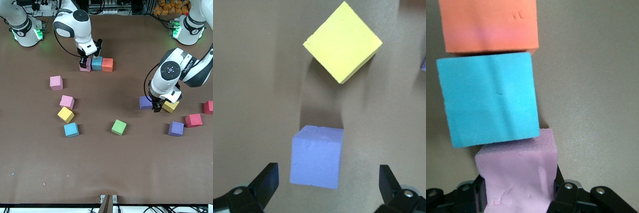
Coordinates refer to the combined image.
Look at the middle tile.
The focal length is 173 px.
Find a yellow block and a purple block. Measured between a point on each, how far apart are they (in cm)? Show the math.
Yellow block: at (343, 42), depth ≈ 18.3 cm
Purple block: at (318, 156), depth ≈ 20.2 cm
Gap across the image ≈ 13.1 cm
Depth gap = 20.2 − 18.3 = 1.9 cm
Straight-line distance = √(gap across the image² + depth gap²) = √(13.1² + 1.9²) = 13.2 cm
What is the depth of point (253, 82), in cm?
25.7
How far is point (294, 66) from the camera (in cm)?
25.0
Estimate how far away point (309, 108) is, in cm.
25.6
